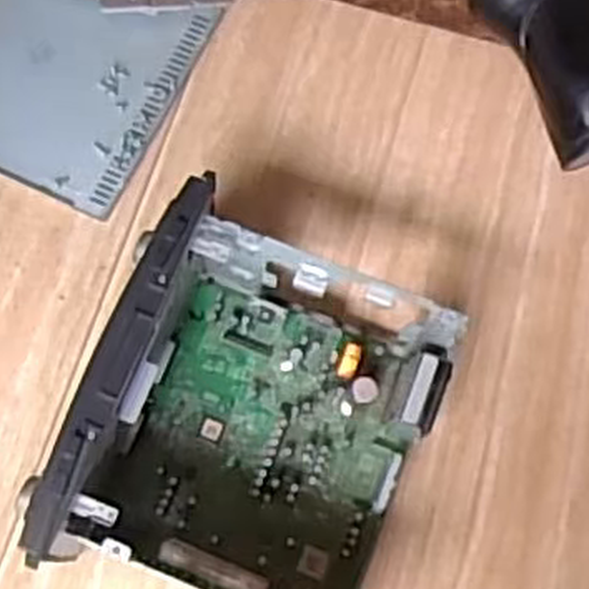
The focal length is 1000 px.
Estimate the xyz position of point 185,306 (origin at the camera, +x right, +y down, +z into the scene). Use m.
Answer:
(-0.067, 0.008, 0.616)

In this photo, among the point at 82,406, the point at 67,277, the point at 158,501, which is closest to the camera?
the point at 82,406

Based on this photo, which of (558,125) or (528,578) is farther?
(558,125)

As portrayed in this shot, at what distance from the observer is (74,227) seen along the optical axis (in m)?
0.646

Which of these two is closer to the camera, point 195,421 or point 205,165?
point 195,421

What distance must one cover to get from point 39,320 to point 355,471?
0.714 ft

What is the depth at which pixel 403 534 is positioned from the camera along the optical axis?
599 millimetres

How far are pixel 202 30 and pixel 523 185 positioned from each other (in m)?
0.244

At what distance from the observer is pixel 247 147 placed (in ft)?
2.200

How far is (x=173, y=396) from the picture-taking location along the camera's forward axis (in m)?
0.599

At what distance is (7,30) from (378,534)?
421 mm

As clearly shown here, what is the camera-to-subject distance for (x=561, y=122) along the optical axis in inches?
25.90

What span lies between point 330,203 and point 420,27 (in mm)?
149

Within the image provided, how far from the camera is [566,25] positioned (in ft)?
2.113

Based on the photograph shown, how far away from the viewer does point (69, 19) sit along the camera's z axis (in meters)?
0.684

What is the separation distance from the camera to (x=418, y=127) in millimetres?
683

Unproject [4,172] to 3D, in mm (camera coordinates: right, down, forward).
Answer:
(-195, -82, 658)

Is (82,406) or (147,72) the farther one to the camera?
(147,72)

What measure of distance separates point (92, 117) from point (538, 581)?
0.404m

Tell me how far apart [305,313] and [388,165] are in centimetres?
13.4

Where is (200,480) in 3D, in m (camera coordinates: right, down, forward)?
(-0.055, 0.107, 0.585)

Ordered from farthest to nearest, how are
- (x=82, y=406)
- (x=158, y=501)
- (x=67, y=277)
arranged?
(x=67, y=277), (x=158, y=501), (x=82, y=406)

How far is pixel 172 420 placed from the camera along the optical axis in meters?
0.596
